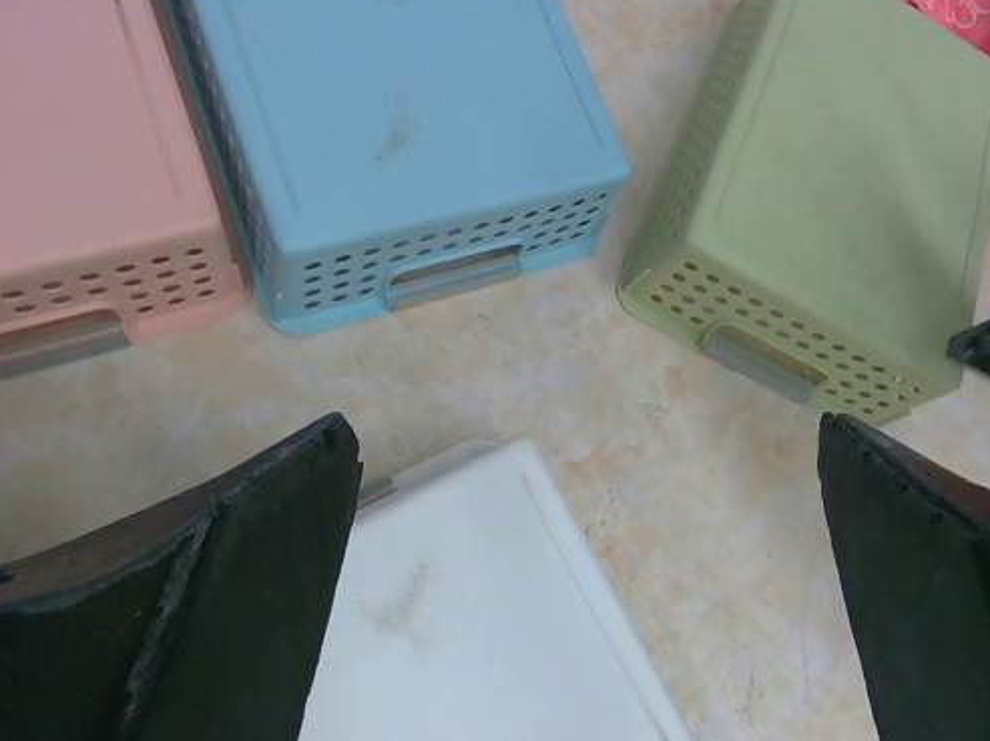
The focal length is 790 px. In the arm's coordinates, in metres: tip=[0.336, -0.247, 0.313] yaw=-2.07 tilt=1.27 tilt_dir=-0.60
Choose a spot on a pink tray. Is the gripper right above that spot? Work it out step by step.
Pink tray: pixel (81, 241)
Going straight down, the gripper lands at: (447, 555)
Gap right in the picture ≈ -0.164 m
Gap up in the picture ≈ 0.120 m
Picture right, in the arm's axes = (cos(yaw), sin(yaw)) = (cos(-2.07), sin(-2.07)) = (-0.479, -0.878)
Picture up, in the arm's axes = (-sin(yaw), cos(yaw)) = (0.878, -0.479)
Move = gap right * picture right + gap up * picture up = -0.164 * (-0.479, -0.878) + 0.120 * (0.878, -0.479) = (0.184, 0.087) m
New position = tip + move = (0.336, -0.247) + (0.184, 0.087) = (0.520, -0.160) m
Length of the move = sqrt(0.184^2 + 0.087^2) = 0.204 m
Lined up (within 0.02 m)? 0.204 >= 0.02, so no
